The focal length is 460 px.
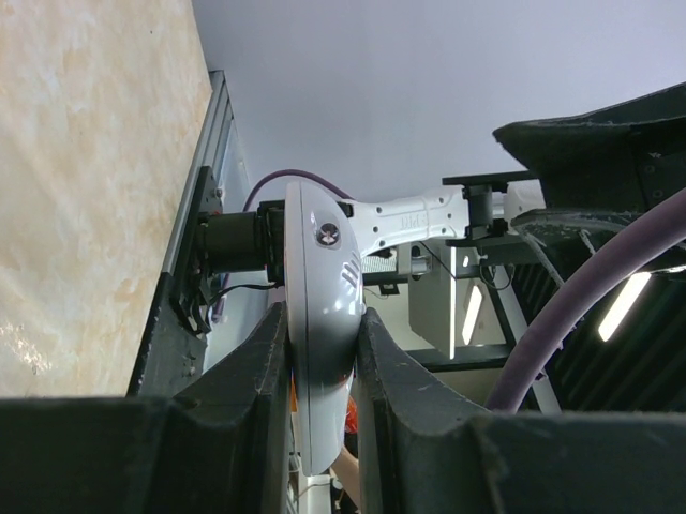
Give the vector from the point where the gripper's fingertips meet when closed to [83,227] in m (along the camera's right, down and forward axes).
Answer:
(-0.145, -0.037, 0.113)

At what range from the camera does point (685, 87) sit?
0.811ft

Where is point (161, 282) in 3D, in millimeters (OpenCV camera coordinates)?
(-154, 21, 384)

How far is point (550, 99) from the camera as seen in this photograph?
0.735 m

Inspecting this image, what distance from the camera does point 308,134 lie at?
0.752 meters

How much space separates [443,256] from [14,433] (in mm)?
1034

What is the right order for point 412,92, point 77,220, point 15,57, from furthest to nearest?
point 412,92 → point 77,220 → point 15,57

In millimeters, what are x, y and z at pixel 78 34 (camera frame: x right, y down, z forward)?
(-159, -134, 269)

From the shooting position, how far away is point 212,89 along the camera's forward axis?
62.8cm

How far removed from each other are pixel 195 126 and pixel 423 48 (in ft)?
1.153

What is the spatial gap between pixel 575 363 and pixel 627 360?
42.3cm

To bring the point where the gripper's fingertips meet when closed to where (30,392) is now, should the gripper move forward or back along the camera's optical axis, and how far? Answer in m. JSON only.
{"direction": "forward", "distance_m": 0.057}

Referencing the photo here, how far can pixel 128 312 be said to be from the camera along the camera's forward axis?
0.313 meters

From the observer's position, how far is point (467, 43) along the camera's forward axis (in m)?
0.660

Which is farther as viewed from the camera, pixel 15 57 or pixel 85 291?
pixel 85 291

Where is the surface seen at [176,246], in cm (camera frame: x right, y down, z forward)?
(-15.5, -0.9, 42.1)

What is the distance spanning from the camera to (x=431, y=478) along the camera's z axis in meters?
0.052

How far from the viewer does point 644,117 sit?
24.6cm

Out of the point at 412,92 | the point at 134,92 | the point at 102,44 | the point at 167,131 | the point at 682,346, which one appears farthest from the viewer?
the point at 682,346

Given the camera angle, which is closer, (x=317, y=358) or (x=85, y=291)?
(x=317, y=358)

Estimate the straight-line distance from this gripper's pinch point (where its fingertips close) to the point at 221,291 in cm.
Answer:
36.3

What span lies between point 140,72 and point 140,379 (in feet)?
0.793

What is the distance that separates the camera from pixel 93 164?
0.915 feet

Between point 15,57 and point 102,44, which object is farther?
point 102,44

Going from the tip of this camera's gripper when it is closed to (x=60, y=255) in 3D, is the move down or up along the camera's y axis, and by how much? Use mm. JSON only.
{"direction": "up", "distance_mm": 20}

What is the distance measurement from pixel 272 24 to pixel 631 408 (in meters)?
3.462

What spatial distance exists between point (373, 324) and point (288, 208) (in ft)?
0.125
